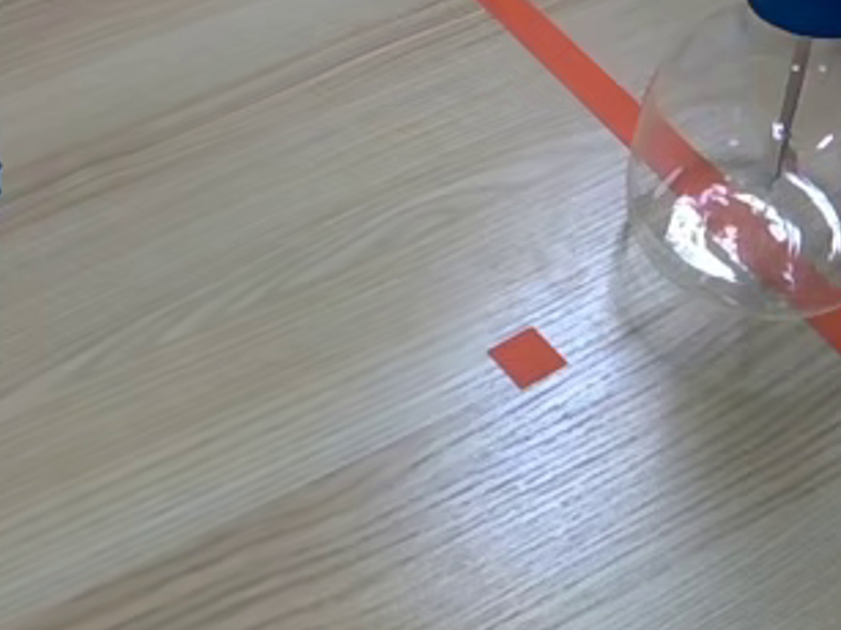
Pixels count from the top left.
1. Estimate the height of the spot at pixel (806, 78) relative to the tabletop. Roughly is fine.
10cm
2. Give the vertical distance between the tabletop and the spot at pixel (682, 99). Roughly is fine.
8cm
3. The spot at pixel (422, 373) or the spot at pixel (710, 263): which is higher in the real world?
The spot at pixel (710, 263)
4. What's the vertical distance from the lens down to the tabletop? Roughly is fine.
32cm
